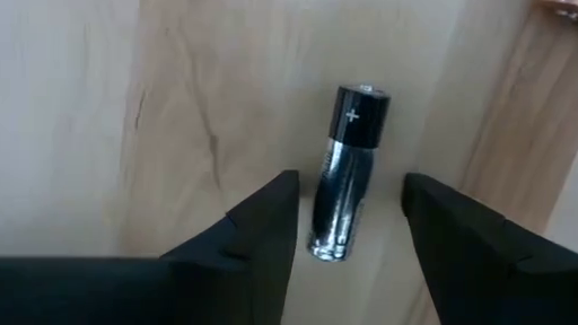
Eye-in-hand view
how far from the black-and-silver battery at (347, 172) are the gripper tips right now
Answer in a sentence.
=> The black-and-silver battery at (347, 172) lies roughly 0.5 in from the fingertips.
